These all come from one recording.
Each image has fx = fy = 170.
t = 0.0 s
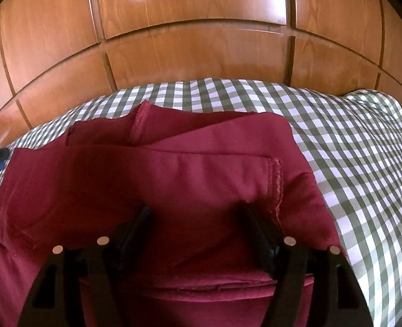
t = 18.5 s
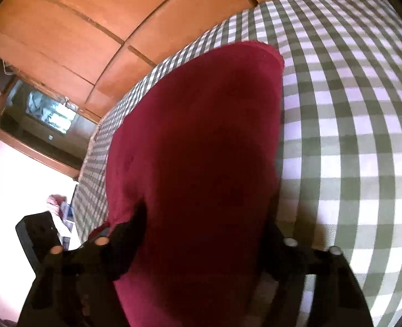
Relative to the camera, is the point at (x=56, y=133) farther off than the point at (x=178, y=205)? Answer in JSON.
{"result": true}
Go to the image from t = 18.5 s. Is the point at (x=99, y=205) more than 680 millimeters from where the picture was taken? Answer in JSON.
{"result": false}
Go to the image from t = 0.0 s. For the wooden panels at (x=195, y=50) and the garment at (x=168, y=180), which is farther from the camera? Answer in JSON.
{"result": "wooden panels"}
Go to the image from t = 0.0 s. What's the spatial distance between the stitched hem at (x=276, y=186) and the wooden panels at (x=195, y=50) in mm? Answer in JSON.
{"result_mm": 306}
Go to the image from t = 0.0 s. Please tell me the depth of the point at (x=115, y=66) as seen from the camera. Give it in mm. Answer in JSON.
{"result_mm": 295}
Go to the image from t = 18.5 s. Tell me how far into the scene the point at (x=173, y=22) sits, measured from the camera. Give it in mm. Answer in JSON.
{"result_mm": 317}
